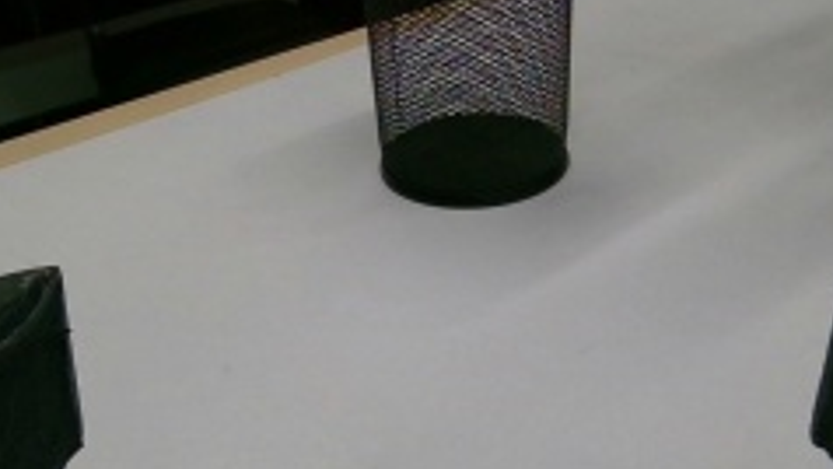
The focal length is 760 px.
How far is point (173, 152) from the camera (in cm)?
38.7
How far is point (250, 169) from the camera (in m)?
0.360
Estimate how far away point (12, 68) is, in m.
1.492
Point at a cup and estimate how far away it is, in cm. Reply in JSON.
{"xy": [467, 47], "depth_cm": 27.5}
